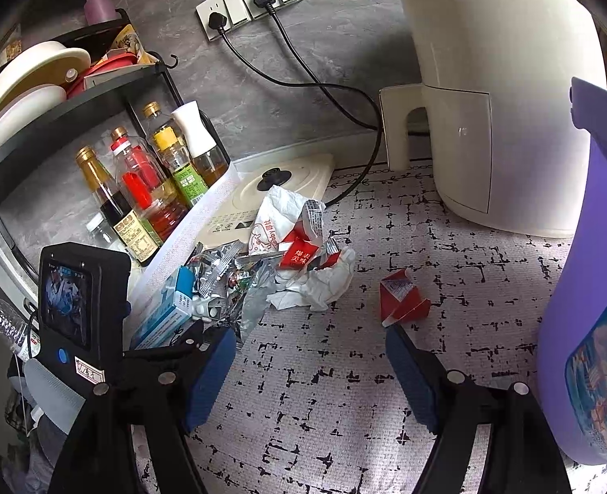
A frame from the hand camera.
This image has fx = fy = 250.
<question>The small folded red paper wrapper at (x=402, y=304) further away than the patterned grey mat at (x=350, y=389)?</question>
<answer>yes</answer>
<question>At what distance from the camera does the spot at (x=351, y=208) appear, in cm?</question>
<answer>30.3cm</answer>
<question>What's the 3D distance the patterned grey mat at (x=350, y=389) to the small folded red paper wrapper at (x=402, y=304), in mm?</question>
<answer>75mm</answer>
